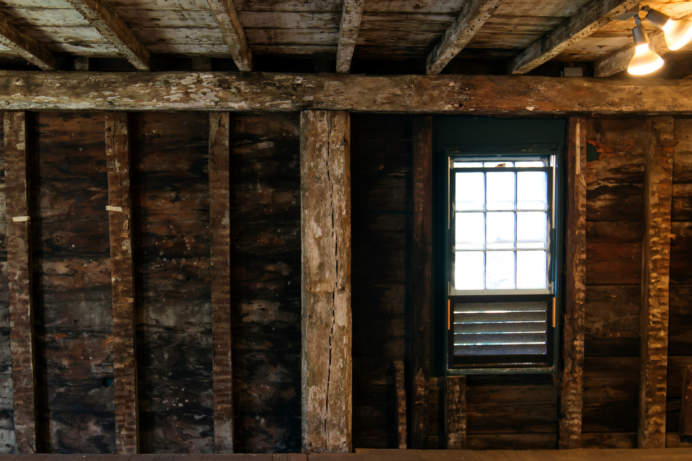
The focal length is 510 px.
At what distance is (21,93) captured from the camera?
2801 millimetres

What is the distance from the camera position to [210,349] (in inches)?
121

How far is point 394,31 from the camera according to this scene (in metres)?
2.77

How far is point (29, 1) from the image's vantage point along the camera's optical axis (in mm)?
2231

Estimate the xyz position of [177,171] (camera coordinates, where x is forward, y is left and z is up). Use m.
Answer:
(3.08, 1.06, 0.36)

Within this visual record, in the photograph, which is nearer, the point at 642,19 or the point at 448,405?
the point at 642,19

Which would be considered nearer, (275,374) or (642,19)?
(642,19)

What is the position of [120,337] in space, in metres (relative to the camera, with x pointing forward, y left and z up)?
(2.93, 1.39, -0.66)

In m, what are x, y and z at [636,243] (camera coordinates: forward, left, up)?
(3.52, -1.82, -0.10)

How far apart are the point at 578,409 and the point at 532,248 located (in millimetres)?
1059

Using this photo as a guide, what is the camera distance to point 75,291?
296 cm

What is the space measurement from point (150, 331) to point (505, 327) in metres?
2.27

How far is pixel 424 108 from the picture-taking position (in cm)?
311

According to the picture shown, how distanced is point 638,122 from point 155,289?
3221 mm

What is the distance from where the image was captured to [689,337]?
3.55 m

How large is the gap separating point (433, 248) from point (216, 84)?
1666 millimetres

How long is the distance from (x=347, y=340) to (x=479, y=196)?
128 centimetres

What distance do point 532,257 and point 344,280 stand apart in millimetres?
1294

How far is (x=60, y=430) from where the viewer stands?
2.91m

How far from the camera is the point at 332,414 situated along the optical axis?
297 cm
